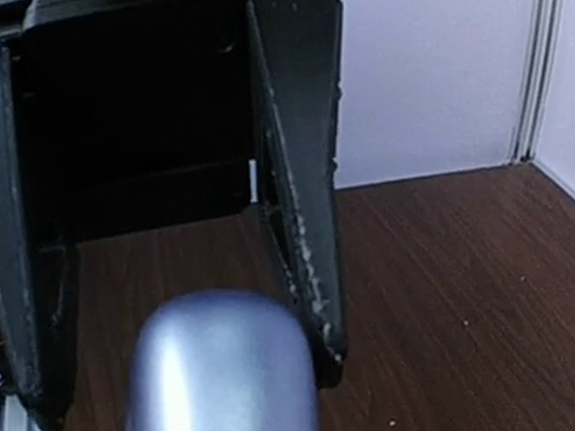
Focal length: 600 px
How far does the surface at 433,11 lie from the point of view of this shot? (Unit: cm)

75.8 centimeters, roughly.

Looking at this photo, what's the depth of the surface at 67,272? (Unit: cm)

That's 12.7 centimeters.

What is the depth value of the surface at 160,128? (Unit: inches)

I'd estimate 5.7 inches.

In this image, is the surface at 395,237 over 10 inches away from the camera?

Yes

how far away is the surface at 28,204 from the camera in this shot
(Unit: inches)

About 4.0 inches from the camera.

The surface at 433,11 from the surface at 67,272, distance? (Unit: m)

Around 0.737 meters, point to point.

